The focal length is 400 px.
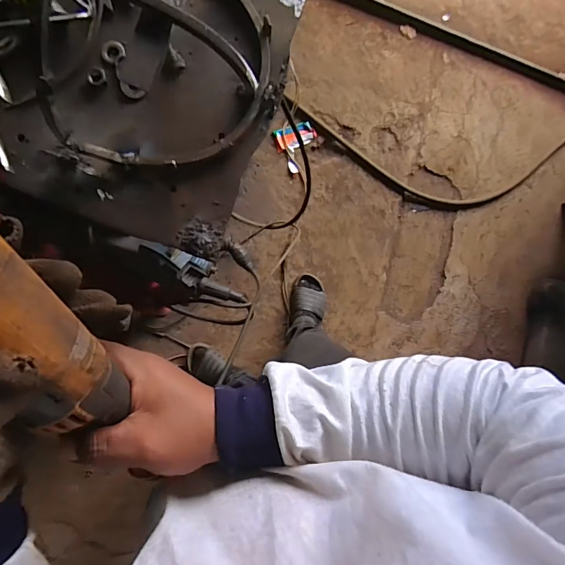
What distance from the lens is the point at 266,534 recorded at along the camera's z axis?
245 mm

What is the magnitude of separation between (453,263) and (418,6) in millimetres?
777

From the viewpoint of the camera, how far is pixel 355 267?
122.3cm

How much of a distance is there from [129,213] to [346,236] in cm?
88.1

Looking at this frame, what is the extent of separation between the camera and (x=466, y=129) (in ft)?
3.940

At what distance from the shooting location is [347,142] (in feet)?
4.008

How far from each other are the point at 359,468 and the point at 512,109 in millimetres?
1310

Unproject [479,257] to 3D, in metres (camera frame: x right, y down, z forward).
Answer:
(0.610, -0.077, 1.243)

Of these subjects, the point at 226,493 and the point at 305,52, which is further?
the point at 305,52

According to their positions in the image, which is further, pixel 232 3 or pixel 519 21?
pixel 519 21

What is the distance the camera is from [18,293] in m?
0.187

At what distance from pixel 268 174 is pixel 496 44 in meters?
0.779

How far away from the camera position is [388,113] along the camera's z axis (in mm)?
1209

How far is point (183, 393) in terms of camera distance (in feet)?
0.898

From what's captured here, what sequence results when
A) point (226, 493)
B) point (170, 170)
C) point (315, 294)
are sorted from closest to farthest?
point (226, 493) → point (170, 170) → point (315, 294)

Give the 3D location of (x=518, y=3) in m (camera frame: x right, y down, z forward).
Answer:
(0.723, -0.857, 1.232)

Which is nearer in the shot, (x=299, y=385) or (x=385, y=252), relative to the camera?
(x=299, y=385)

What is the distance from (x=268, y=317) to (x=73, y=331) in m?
0.941

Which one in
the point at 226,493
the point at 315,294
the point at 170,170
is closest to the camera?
the point at 226,493

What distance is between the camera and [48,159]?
1.329 ft

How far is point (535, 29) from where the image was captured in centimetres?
123.2

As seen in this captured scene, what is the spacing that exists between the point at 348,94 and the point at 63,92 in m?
0.957

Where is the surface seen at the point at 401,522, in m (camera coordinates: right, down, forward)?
(0.060, 0.122, 0.203)
